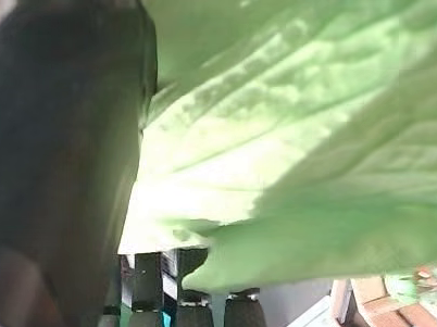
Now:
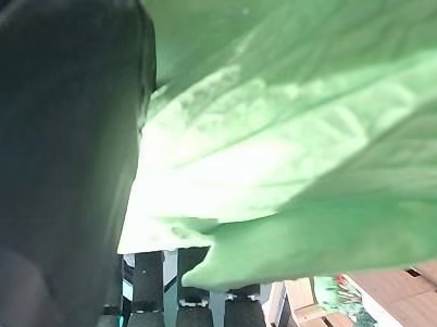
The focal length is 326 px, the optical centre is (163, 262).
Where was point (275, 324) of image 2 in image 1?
[340, 319]
